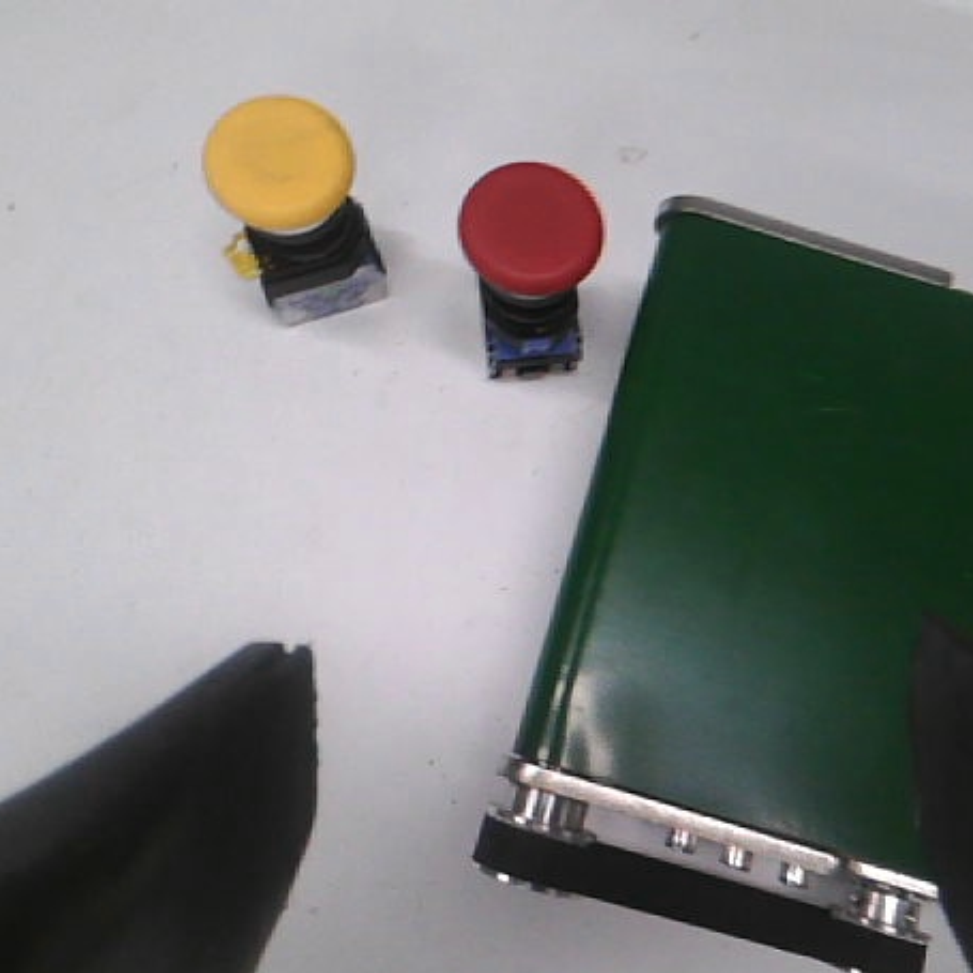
how far apart the red-capped button at (531, 225) and the yellow button at (279, 155)
a: 12.6 cm
b: 23.4 cm
c: 6.8 cm
c: 6.8 cm
How broad is the red-capped button at (531, 225)?
a: 2.6 cm
b: 1.8 cm
c: 1.2 cm
d: 3.7 cm
d: 3.7 cm
Can you estimate how wide the yellow button at (279, 155) actually is?
a: 7.5 cm
b: 3.8 cm
b: 3.8 cm
